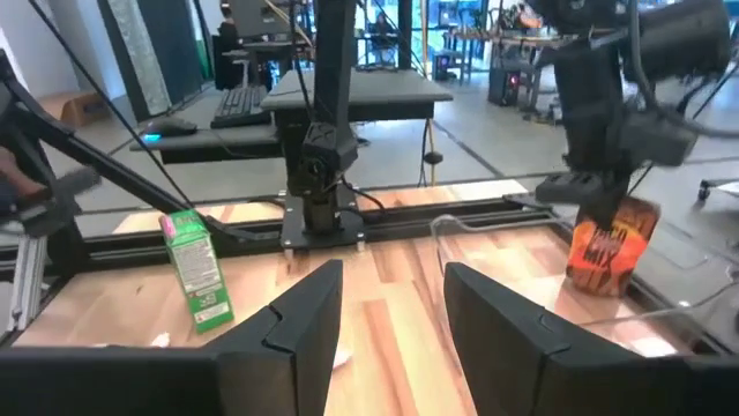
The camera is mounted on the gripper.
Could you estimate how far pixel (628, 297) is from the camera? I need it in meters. 0.449 meters
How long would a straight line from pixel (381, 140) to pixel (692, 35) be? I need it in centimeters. 350.3 centimeters
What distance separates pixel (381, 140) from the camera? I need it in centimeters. 377.8 centimeters
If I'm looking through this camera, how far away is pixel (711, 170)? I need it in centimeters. 288.2 centimeters
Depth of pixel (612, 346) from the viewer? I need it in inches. 2.4 inches
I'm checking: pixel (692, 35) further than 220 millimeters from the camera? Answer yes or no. Yes
